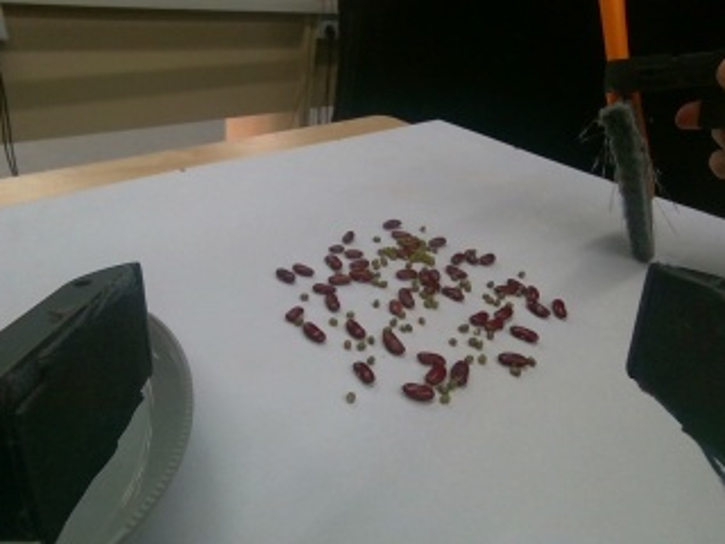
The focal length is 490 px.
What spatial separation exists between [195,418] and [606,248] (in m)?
0.36

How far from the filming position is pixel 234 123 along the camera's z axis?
176.0cm

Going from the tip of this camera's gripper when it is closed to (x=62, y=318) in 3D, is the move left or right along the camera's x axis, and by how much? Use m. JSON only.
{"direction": "left", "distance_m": 0.046}

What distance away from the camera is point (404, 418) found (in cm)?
23.7

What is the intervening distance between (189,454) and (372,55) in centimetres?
137.2

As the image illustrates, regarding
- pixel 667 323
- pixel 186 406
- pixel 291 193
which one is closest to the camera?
pixel 667 323

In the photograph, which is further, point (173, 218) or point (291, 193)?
point (291, 193)

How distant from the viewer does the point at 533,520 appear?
0.20 metres

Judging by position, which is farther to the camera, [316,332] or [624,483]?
[316,332]

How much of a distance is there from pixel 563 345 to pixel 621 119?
168 mm

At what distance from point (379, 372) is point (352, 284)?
82mm

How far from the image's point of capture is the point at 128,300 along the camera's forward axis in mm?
80

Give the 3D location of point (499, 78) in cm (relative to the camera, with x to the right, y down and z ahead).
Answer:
(28.4, -40.4, 103.7)

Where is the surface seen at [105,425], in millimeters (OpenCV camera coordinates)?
(-39, 23, 72)

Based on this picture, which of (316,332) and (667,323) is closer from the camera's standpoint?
(667,323)

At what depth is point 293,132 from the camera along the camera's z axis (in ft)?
2.11

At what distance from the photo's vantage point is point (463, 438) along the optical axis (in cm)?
23.1

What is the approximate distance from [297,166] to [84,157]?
1.27 metres

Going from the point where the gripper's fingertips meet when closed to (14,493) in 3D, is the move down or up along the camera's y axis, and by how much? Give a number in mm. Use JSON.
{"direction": "down", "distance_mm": 24}

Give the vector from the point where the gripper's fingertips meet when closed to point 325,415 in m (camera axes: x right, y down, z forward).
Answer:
(-0.022, 0.066, 0.119)

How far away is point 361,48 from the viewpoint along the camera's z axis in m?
1.43

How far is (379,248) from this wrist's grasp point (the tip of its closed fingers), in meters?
0.26

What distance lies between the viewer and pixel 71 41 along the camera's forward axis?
4.269 ft

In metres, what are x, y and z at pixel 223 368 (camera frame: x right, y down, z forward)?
(-0.071, 0.049, 0.247)

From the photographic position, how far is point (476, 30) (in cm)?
105.7

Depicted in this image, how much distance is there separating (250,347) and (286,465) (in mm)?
76

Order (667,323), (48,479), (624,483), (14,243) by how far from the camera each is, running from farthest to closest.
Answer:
1. (14,243)
2. (624,483)
3. (667,323)
4. (48,479)
